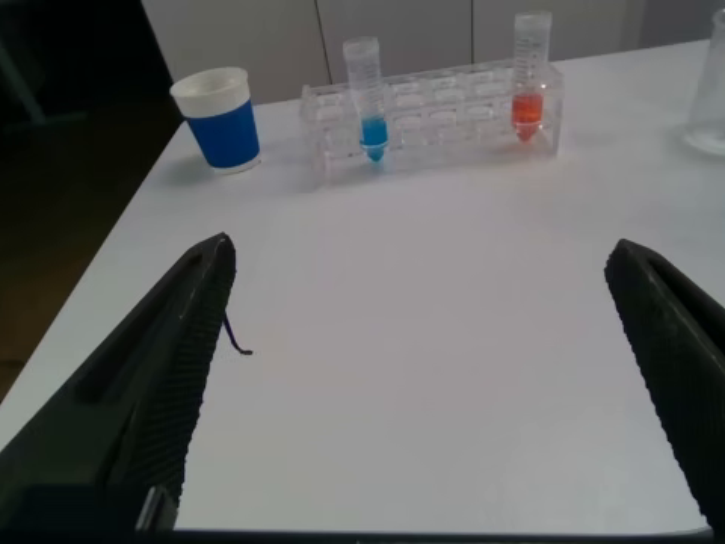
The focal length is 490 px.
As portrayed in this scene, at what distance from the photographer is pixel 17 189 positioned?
7.901 ft

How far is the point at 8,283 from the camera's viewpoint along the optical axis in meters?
1.844

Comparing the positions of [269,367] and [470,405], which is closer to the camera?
[470,405]

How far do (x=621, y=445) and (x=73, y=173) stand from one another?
2781mm

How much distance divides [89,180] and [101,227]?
46.9 cm

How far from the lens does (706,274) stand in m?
0.321

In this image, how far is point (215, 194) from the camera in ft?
1.644

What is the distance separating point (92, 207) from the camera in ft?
7.123

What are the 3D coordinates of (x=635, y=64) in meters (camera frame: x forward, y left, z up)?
(0.593, -0.340, 0.259)

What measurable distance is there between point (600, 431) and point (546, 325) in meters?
0.076

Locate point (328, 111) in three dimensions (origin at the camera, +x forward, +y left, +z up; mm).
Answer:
(470, 32, 155)

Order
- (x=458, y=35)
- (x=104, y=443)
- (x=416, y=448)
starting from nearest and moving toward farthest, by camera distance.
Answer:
(x=104, y=443), (x=416, y=448), (x=458, y=35)

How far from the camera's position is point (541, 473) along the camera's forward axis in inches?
9.54

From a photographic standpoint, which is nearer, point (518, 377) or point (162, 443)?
point (162, 443)

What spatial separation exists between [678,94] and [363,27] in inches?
36.02

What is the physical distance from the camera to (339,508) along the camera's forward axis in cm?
24.7

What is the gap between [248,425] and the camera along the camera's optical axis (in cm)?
29.1

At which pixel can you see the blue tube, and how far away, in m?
[372,129], 0.451 m
